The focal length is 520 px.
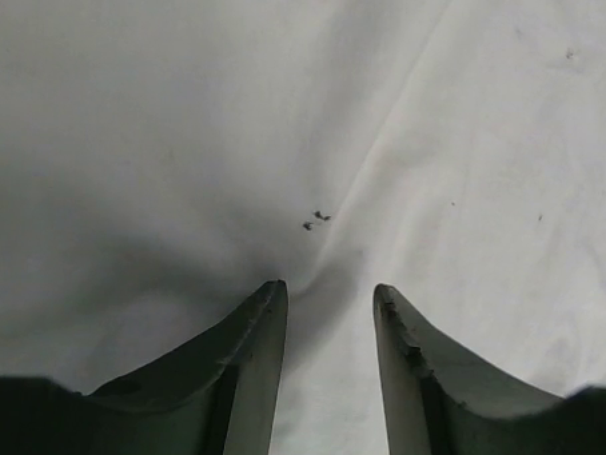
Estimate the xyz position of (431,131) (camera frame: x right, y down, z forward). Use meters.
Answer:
(0.047, -0.035, 0.187)

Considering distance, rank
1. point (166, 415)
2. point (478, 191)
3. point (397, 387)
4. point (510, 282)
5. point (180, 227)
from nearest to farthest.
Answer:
point (166, 415), point (397, 387), point (180, 227), point (478, 191), point (510, 282)

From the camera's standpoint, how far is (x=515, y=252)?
0.23m

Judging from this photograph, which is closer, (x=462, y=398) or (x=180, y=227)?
(x=462, y=398)

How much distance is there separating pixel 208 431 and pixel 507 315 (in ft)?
0.61

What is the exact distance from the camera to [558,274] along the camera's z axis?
0.25 m

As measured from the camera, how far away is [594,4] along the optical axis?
0.811ft

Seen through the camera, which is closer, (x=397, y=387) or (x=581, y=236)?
(x=397, y=387)

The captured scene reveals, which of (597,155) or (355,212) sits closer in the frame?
(355,212)

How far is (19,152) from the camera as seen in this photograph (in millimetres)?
113

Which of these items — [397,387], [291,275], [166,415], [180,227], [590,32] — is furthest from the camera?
[590,32]

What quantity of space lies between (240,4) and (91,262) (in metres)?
0.08

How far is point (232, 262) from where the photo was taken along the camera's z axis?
0.14m

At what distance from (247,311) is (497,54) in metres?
0.15

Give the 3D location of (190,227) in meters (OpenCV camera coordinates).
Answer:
(-0.029, 0.000, 0.137)

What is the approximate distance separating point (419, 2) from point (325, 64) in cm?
4.9

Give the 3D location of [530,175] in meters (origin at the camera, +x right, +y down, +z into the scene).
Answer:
(0.102, -0.023, 0.228)

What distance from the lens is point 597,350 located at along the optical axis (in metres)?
0.29

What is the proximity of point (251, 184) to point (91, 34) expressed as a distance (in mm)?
53

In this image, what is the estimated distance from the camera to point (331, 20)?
157 millimetres

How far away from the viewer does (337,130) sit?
162 millimetres

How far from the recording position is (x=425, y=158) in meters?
0.19

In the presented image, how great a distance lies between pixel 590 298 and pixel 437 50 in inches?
6.91
